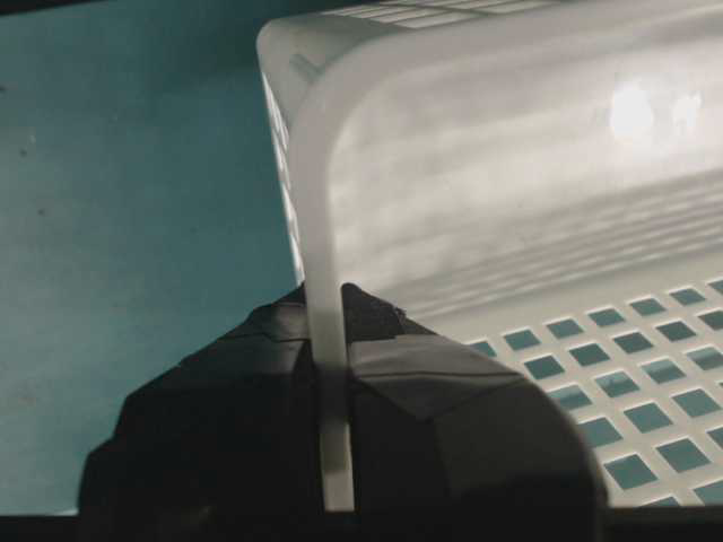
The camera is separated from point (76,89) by 8.7 inches.
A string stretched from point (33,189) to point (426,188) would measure 5.0 inches.
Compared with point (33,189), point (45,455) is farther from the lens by 1.8 inches.
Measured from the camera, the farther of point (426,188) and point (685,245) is point (685,245).
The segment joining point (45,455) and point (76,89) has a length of 5.6 inches.
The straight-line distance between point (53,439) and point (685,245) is 9.9 inches.
